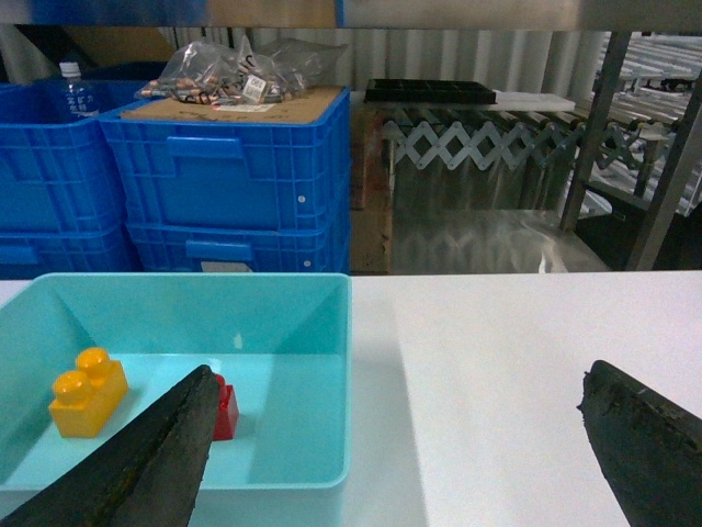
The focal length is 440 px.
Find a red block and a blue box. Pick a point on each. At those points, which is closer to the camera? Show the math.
Red block: pixel (227, 422), depth ≈ 38.1 cm
Blue box: pixel (257, 176), depth ≈ 63.1 cm
Depths: 38.1 < 63.1
Closer to the camera: red block
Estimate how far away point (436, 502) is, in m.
0.350
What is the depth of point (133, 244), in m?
0.723
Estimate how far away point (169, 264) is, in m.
0.719
